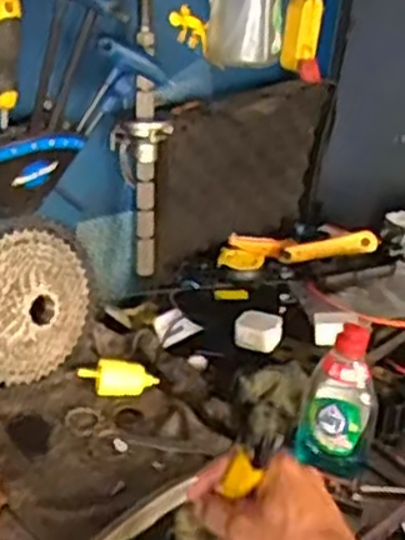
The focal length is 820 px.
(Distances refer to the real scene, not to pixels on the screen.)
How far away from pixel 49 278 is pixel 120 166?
158 mm

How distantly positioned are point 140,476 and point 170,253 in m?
0.331

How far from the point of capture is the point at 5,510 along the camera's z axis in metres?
0.766

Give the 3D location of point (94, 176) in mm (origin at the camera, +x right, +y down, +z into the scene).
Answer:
(-122, -105, 920)

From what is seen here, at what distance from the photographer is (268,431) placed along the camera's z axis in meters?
0.860

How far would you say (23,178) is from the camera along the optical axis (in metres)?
0.813

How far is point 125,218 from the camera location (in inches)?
38.77

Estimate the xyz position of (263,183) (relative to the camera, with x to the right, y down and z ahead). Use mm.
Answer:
(85, -122, 1144)

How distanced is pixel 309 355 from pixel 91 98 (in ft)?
1.185

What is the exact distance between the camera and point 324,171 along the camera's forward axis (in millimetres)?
1294

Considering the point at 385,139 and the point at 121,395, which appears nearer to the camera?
the point at 121,395

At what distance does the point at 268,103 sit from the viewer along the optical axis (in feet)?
3.357

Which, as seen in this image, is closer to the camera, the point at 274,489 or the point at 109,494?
the point at 274,489

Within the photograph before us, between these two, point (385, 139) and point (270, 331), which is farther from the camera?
point (385, 139)

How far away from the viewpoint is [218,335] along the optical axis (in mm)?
982

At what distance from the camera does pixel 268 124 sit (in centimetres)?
106.0

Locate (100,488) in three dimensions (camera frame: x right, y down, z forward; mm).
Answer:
(-96, 203, 799)

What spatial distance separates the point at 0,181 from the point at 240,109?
0.329 meters

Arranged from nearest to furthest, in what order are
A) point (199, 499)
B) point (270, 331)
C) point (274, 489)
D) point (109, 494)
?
point (274, 489), point (199, 499), point (109, 494), point (270, 331)

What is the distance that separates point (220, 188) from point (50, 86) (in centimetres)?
34.7

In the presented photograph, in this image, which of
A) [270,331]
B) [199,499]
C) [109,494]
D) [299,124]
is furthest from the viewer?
[299,124]

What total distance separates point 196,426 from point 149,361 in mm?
128

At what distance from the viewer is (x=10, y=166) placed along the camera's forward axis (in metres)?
0.792
